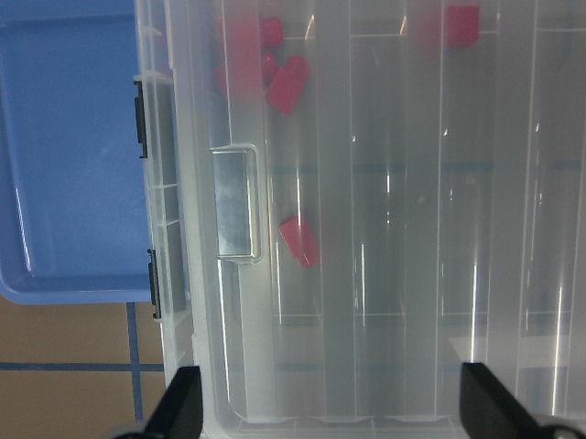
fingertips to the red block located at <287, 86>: 20 centimeters
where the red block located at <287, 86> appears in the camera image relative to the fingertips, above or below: above
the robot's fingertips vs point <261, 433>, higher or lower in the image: higher
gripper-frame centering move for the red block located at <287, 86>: 2 centimeters left, 13 centimeters up
